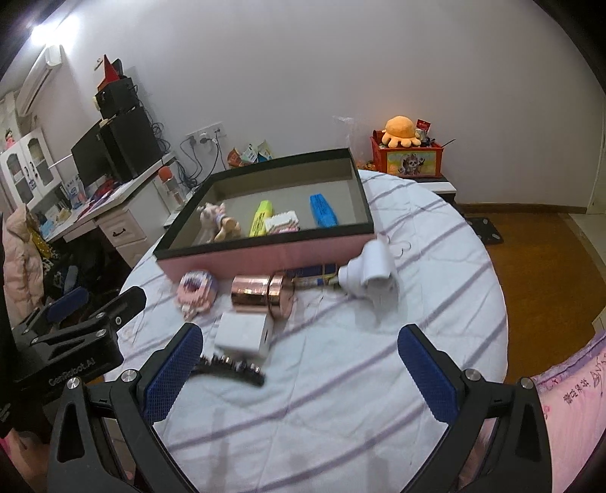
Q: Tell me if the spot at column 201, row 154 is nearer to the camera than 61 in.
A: Yep
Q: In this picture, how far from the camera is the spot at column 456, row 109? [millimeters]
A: Its depth is about 854 mm.
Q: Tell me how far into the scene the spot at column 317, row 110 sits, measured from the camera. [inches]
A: It's 39.5 in away.
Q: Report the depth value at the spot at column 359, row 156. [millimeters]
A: 1152 mm from the camera.
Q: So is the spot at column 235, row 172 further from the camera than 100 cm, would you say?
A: Nope
